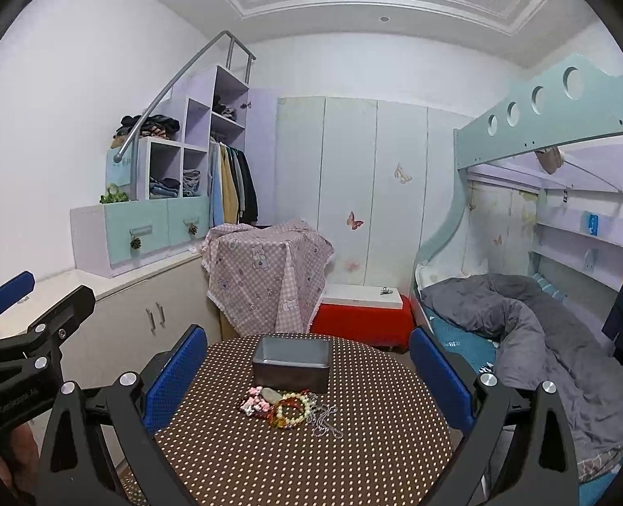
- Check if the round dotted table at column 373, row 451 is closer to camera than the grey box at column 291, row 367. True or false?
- True
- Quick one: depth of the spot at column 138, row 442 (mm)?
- Around 38 mm
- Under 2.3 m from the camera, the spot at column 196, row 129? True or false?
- True
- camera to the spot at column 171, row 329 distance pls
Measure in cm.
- Around 99.4 cm
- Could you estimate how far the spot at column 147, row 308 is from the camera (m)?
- Around 0.852 m
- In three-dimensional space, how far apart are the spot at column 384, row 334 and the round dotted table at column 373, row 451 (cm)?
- Around 140.3 cm
